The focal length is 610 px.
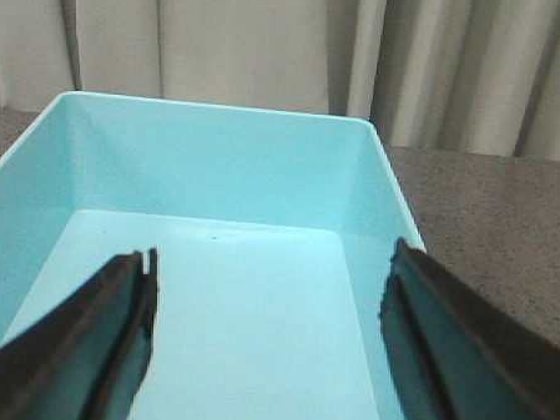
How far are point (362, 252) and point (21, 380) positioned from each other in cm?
36.8

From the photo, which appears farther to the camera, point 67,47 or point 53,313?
point 67,47

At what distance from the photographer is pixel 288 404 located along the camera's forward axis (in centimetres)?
35.7

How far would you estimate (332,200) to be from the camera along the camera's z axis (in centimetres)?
50.0

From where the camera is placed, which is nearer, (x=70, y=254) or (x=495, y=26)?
(x=70, y=254)

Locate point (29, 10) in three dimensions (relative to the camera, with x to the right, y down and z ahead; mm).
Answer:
(-251, -199, 595)

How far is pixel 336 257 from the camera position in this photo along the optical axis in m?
0.484

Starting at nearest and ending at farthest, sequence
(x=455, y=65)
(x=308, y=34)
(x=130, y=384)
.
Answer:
(x=130, y=384) < (x=308, y=34) < (x=455, y=65)

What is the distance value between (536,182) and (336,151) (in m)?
0.282

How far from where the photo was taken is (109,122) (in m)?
0.465

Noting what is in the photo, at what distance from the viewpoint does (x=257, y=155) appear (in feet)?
1.575

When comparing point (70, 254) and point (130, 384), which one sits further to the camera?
point (70, 254)

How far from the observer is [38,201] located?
1.350ft

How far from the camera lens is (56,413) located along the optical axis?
0.079 m

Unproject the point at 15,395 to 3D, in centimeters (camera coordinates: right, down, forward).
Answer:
(-3.0, 2.1, 7.1)

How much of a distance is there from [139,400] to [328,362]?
115 mm

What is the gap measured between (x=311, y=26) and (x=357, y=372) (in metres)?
0.372

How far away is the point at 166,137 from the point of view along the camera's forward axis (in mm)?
472

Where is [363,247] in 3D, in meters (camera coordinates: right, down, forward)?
(0.058, 0.025, 0.429)

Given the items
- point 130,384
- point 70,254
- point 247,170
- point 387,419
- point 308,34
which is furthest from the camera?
point 308,34

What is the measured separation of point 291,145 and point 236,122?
0.047 m

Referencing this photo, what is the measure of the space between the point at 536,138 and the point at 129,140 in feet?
1.614

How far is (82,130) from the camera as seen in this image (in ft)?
1.532
